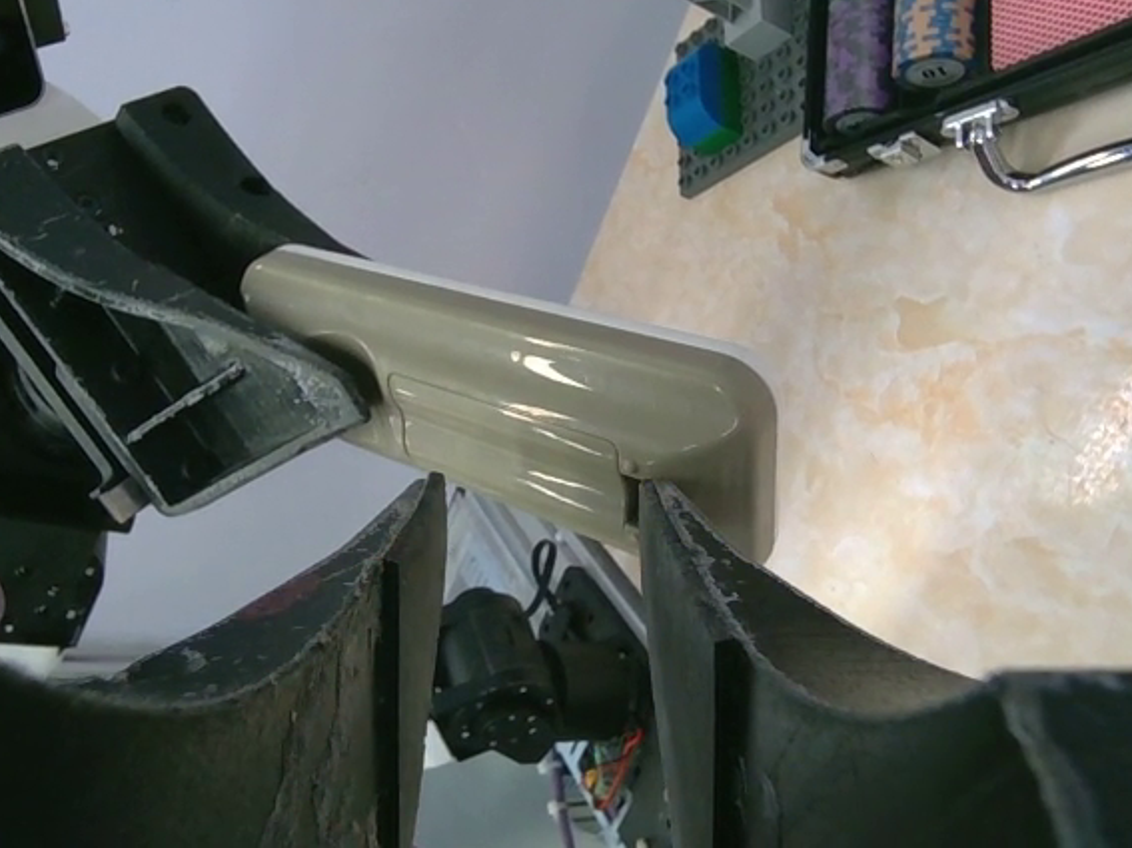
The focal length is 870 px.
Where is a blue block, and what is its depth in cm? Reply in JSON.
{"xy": [703, 88], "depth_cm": 55.8}
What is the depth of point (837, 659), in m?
0.075
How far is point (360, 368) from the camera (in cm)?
18.2
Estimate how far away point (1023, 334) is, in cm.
39.3
